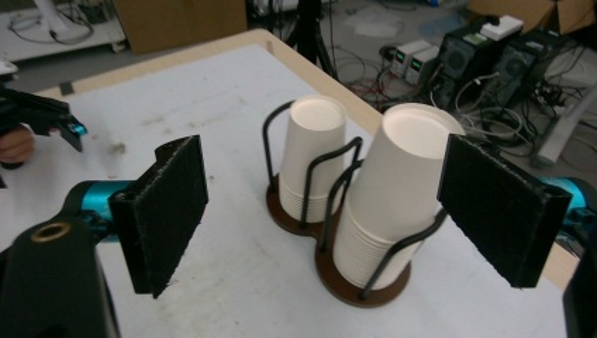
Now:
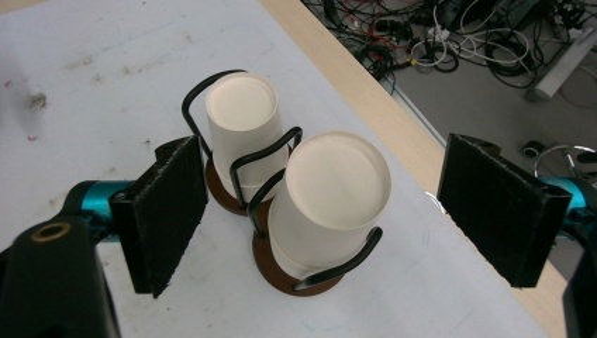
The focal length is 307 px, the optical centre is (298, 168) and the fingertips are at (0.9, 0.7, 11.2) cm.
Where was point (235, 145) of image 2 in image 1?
[312, 146]
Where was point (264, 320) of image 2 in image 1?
[332, 332]
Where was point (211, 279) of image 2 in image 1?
[277, 294]
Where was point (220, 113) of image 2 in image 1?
[301, 119]
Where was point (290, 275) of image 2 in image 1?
[355, 283]
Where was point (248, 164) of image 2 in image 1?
[322, 163]
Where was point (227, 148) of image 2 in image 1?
[305, 149]
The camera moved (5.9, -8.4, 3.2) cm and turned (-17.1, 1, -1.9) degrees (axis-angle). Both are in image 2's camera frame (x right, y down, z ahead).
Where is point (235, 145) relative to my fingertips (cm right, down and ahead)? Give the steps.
Match in image 1: (312, 146)
Lens distortion: small
Corrected for the turn = (312, 146) rotated by (17.1, -1, 1.9) degrees = (310, 49)
Disparity in y = 49 - 145 = -96 px
Pixels from centre = 49 - 168 = -119 px
Depth = (focal length * move down - pixels from centre * move ahead) / disparity = (307 * (-8.4) - (-119) * 3.2) / (-96) = (-2578.8 - (-380.8)) / (-96) = -2198 / (-96) = 22.9 cm
Right of the camera = (x - centre x) * depth / focal length = (235 - 298) * 22.9 / 307 = -4.7 cm
Down from the camera = (y - centre y) * depth / focal length = (145 - 168) * 22.9 / 307 = -1.7 cm
From the fingertips = (right, down, depth) - fingertips = (-4.7, -1.7, 22.9) - (0.9, 0.7, 11.2) = (-5.6, -2.4, 11.7) cm
Would the fingertips close on that exact spot? no
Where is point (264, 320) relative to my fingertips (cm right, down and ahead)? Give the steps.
Match in image 1: (332, 332)
Lens distortion: small
Corrected for the turn = (332, 332) rotated by (17.1, -1, 1.9) degrees = (320, 228)
Disparity in y = 228 - 320 = -92 px
Pixels from centre = 228 - 168 = 60 px
Depth = (focal length * move down - pixels from centre * move ahead) / disparity = (307 * (-8.4) - 60 * 3.2) / (-92) = (-2578.8 - 192) / (-92) = -2770.8 / (-92) = 30.1 cm
Right of the camera = (x - centre x) * depth / focal length = (264 - 298) * 30.1 / 307 = -3.3 cm
Down from the camera = (y - centre y) * depth / focal length = (320 - 168) * 30.1 / 307 = 14.9 cm
From the fingertips = (right, down, depth) - fingertips = (-3.3, 14.9, 30.1) - (0.9, 0.7, 11.2) = (-4.2, 14.2, 18.9) cm
Would the fingertips close on that exact spot? no
